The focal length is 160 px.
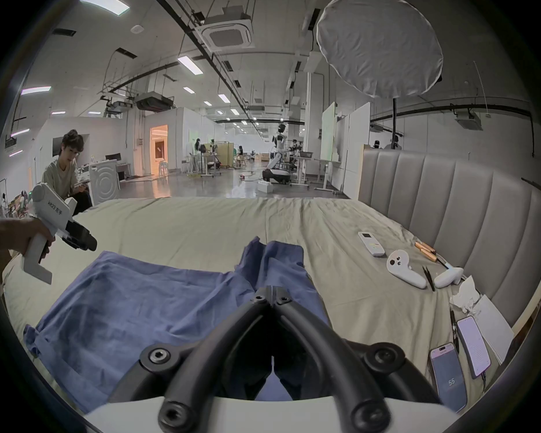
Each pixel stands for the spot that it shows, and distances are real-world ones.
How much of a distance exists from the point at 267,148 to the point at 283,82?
3200mm

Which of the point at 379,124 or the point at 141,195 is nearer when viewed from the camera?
the point at 141,195

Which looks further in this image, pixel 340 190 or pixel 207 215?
pixel 340 190

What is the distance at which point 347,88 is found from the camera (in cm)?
488.9

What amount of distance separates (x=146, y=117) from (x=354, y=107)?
9.129 meters

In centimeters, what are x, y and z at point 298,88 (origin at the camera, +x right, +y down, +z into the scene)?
(115.0, -535.5, 547.3)

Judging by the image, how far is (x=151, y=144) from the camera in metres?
5.650

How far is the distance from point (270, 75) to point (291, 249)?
25.143 feet

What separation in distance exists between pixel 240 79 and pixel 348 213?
788.5 centimetres

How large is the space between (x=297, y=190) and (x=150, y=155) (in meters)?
6.665

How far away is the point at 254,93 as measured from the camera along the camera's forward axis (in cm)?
628.6

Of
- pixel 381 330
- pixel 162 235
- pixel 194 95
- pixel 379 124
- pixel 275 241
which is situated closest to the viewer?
pixel 381 330

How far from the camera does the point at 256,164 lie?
259.16 inches

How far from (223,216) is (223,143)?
676.6 cm

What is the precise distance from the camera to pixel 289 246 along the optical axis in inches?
17.05

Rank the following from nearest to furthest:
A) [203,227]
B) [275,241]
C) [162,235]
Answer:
[275,241], [162,235], [203,227]

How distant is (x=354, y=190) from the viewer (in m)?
2.689

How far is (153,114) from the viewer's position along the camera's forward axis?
5205 mm

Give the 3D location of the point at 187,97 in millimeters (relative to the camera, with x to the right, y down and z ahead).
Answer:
(-3799, -5451, 5595)

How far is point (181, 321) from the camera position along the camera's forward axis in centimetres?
21.2

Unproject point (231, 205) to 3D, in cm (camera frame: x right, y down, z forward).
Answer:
(-19.7, -5.7, 80.6)

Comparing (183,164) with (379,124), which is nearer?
(183,164)

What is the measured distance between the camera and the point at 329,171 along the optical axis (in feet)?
13.765
